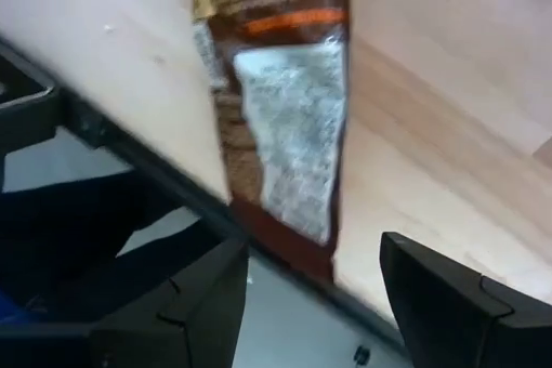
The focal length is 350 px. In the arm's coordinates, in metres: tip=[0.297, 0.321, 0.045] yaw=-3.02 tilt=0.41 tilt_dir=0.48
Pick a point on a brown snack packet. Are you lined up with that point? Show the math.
Brown snack packet: pixel (272, 42)
Where the gripper would land: (333, 232)
Gap right in the image: about -0.026 m
Gap up in the image: about 0.057 m
Image right, in the arm's axes = (cos(yaw), sin(yaw)) = (cos(-3.02), sin(-3.02)) = (-0.993, -0.121)
Image up, in the arm's axes = (-sin(yaw), cos(yaw)) = (0.121, -0.993)
Move = gap right * image right + gap up * image up = -0.026 * (-0.993, -0.121) + 0.057 * (0.121, -0.993) = (0.033, -0.053) m
Goal = tip + move = (0.297, 0.321) + (0.033, -0.053) = (0.330, 0.268) m
Length of the move = sqrt(0.033^2 + (-0.053)^2) = 0.062 m
Lined up (within 0.02 m)? 0.062 >= 0.02, so no
